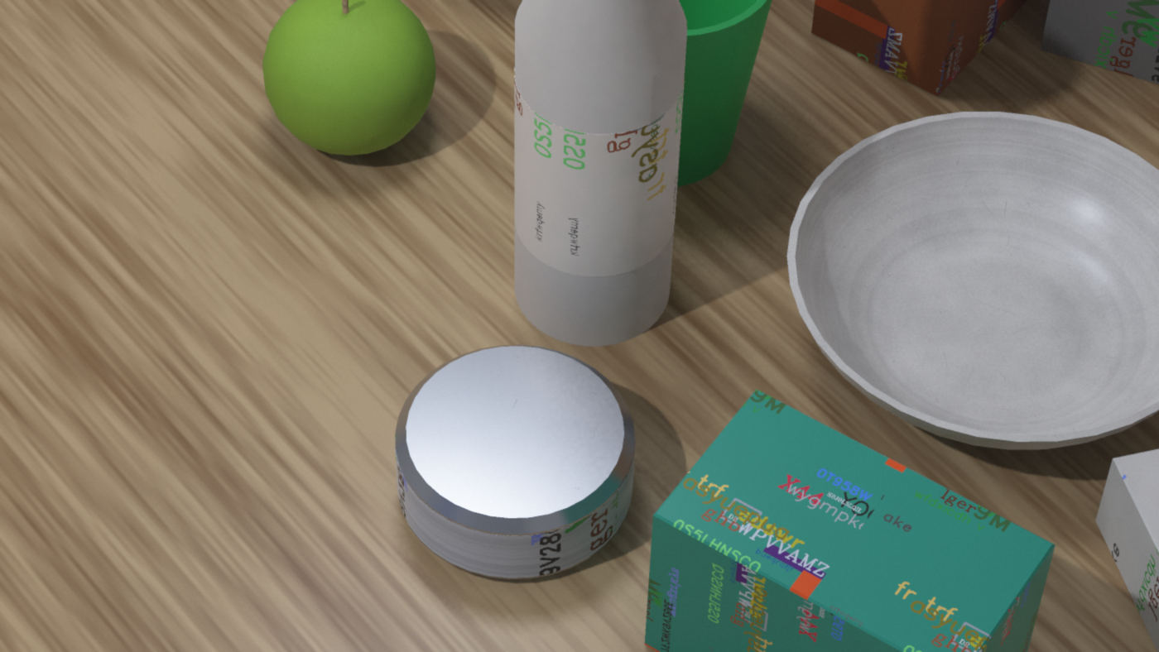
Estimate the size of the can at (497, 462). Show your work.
True span ≈ 8.3 cm
Edge pixels: (396, 462), (633, 462)
Apparent span = 633 - 396 = 237 px
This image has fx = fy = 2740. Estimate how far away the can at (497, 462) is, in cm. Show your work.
Depth = focal length * true span / apparent span = 2740 * 8.3 / 237 = 96.0 cm
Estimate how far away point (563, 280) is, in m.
1.013
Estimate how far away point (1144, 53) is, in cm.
112.6
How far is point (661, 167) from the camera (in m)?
0.979
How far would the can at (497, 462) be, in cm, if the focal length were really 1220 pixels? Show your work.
Depth = focal length * true span / apparent span = 1220 * 8.3 / 237 = 42.7 cm
